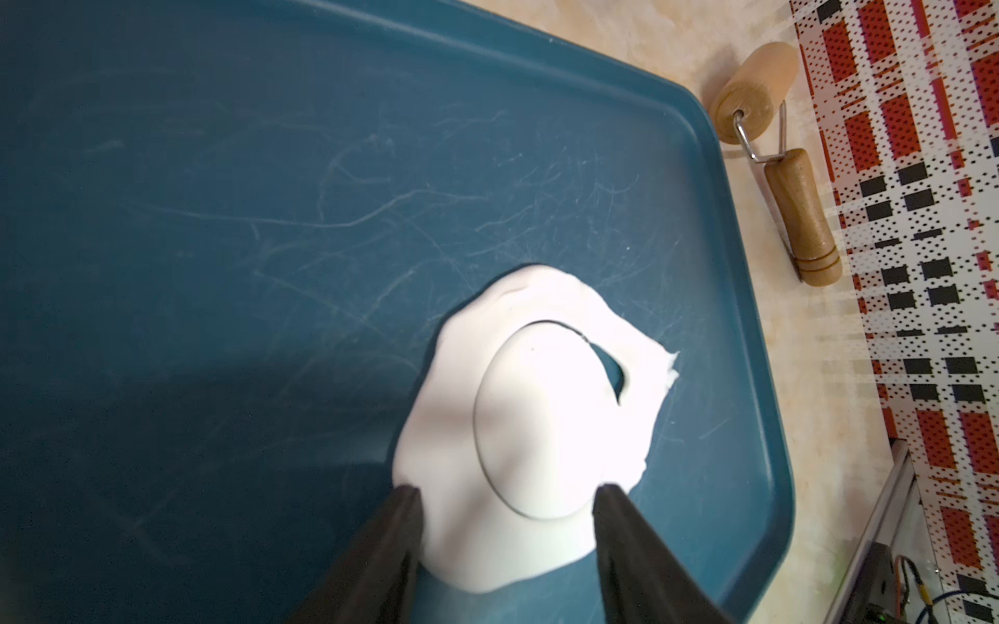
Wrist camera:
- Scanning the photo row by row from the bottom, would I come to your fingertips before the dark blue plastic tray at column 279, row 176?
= yes
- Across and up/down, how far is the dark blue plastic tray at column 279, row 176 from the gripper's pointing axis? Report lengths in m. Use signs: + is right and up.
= [-0.059, 0.076]
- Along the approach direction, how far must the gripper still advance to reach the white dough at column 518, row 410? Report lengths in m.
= 0.027
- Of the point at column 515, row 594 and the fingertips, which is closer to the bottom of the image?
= the point at column 515, row 594
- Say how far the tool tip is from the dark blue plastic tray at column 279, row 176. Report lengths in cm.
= 10.1
